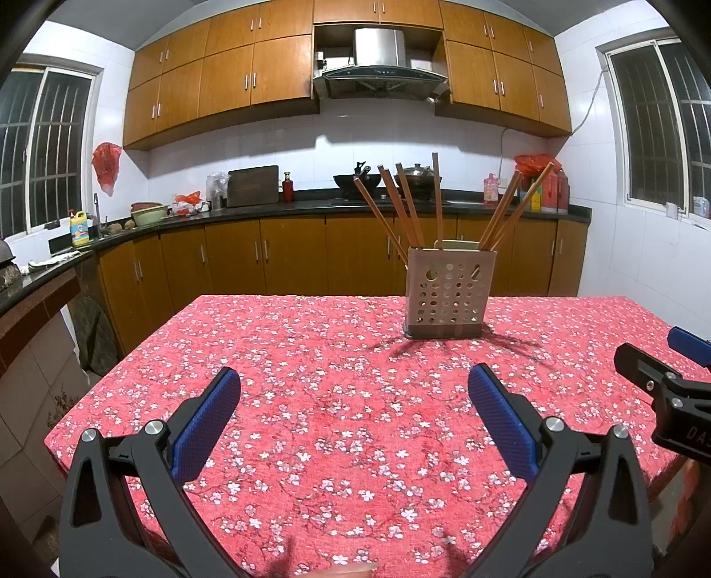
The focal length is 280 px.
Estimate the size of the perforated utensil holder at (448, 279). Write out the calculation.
Physical size ≈ 15.5 cm
Edge pixels: (447, 338), (452, 240)
Apparent size = √((452 - 447)² + (338 - 240)²) = 98 px
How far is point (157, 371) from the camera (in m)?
0.311
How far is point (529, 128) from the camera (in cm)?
163.0
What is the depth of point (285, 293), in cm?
161.6
